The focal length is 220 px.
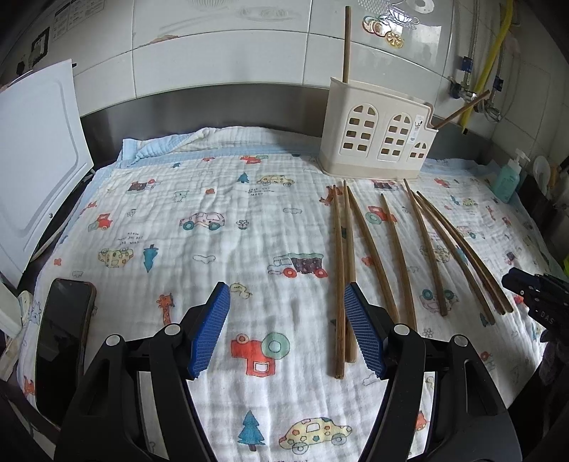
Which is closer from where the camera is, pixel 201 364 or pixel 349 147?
pixel 201 364

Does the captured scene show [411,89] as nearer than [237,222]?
No

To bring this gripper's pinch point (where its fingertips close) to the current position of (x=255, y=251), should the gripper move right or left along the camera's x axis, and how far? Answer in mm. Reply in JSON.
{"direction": "left", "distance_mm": 30}

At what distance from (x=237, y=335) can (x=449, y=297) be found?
21.6 cm

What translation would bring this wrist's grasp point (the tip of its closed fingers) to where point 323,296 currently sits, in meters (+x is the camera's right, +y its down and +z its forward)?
(0.032, 0.023, 0.050)

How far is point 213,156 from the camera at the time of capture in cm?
33.2

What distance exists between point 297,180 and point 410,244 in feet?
0.564

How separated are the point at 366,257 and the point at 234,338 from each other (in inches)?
5.85

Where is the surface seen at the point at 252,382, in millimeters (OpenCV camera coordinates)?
(-24, 107, 125)

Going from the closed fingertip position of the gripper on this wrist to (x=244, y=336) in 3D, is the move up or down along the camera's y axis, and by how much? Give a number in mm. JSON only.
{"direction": "down", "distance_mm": 46}

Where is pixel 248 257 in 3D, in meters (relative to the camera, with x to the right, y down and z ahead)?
(-0.036, 0.026, 0.203)

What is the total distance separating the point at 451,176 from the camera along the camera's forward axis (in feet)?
1.308

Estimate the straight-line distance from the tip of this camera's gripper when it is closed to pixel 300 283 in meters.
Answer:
0.060

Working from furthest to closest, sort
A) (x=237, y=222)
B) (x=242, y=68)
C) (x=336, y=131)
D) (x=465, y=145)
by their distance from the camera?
(x=465, y=145) > (x=242, y=68) > (x=336, y=131) > (x=237, y=222)

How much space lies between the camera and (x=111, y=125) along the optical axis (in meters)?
0.301

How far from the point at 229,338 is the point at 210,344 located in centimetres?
7.3

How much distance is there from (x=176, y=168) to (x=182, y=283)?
209 mm

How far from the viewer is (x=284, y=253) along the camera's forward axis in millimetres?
209

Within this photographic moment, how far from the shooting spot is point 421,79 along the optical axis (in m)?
0.333

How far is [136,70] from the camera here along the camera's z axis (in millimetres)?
254

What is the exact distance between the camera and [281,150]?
362 mm

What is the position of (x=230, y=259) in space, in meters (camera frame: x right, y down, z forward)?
(-0.052, 0.028, 0.199)

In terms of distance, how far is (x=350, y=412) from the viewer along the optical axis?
4.37 inches

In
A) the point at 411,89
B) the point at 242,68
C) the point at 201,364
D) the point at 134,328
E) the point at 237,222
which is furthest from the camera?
the point at 411,89

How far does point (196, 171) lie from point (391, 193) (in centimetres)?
29.6

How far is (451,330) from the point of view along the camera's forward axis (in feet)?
0.505

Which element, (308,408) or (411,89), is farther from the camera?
(411,89)
